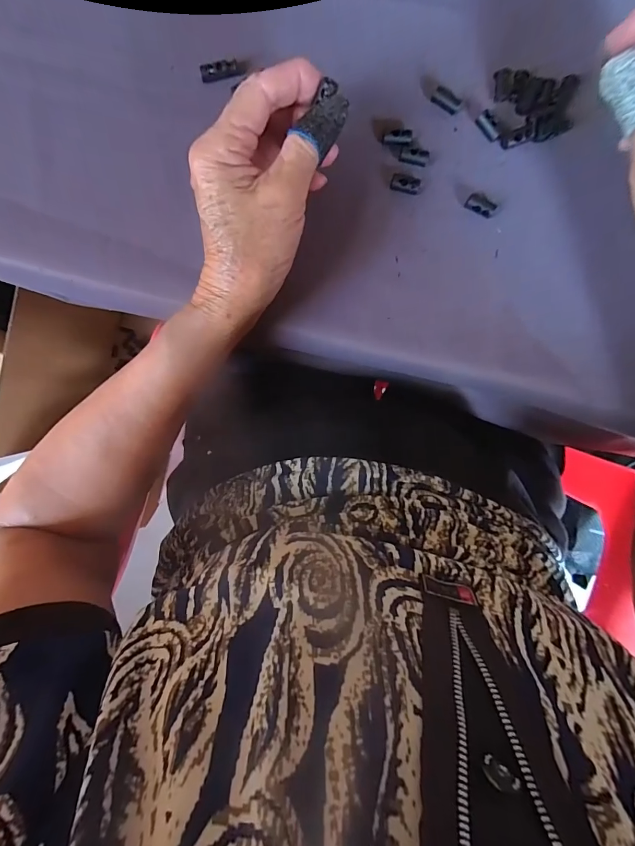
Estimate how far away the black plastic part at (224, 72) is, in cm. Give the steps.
Edge pixels: (200, 74), (249, 66)
Real span ≈ 3.3 cm
Span in the image = √((249 - 200)² + (74 - 66)²) = 50 px
Focal length ≈ 400 px
Depth = focal length × real span / span in the image = 400 × 3.3 / 50 = 26.4 cm
